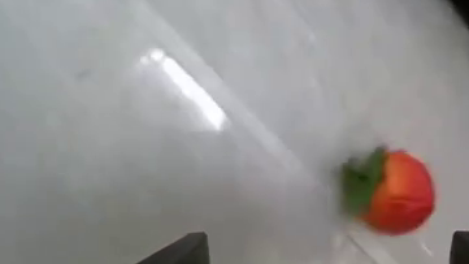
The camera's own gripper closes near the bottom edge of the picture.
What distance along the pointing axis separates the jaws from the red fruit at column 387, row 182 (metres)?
0.063
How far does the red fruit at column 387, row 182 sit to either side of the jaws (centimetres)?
3.0 right
